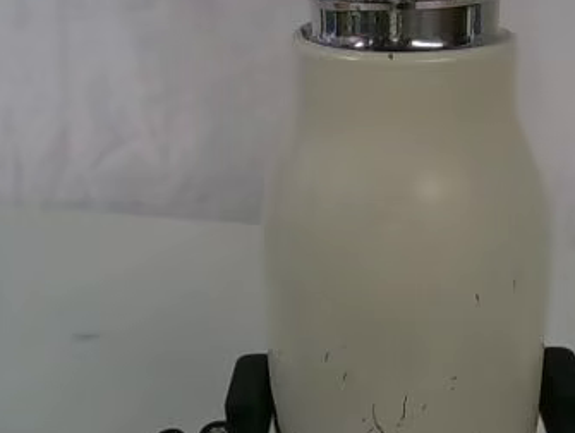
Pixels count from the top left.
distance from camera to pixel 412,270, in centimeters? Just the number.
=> 12.9
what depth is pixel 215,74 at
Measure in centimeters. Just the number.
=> 56.8
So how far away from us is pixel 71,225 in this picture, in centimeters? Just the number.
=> 58.9
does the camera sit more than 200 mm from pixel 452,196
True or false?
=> False.
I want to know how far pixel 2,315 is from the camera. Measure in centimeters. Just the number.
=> 46.1
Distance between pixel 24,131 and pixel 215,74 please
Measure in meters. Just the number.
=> 0.201
